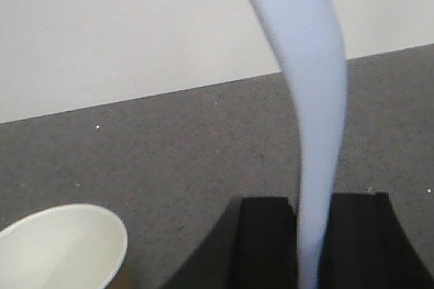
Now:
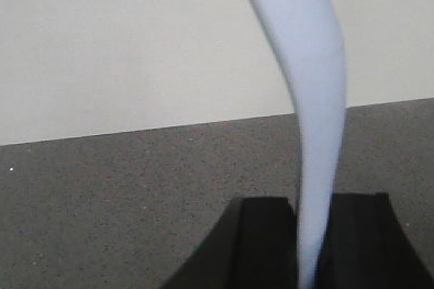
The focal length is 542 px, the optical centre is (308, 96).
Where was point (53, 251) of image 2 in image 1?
[141, 192]
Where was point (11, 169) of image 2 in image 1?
[97, 127]
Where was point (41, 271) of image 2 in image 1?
[133, 209]
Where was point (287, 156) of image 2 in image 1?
hidden
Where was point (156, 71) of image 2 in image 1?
[215, 29]
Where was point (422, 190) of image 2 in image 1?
out of view
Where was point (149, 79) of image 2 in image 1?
[210, 37]
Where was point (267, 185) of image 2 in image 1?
hidden
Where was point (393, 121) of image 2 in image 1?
out of view
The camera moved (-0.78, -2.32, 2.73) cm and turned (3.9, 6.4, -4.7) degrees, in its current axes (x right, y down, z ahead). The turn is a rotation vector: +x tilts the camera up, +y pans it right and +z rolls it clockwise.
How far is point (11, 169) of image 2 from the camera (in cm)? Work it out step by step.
In image 1: (97, 127)
Lens distortion: small
Corrected for the turn = (97, 127) rotated by (-3.9, -6.4, 4.7) degrees = (19, 146)
Parallax in y = 146 - 169 = -23 px
Pixels from centre = 146 - 96 = 50 px
Depth = (focal length * move down - pixels from centre * move ahead) / parallax = (542 * (-2.32) - 50 * 2.73) / (-23) = (-1257.44 - 136.5) / (-23) = -1393.94 / (-23) = 60.6 cm
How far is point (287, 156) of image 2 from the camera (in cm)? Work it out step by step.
In image 1: hidden, so can't triangulate
Depth by eye ≈ 67.3 cm
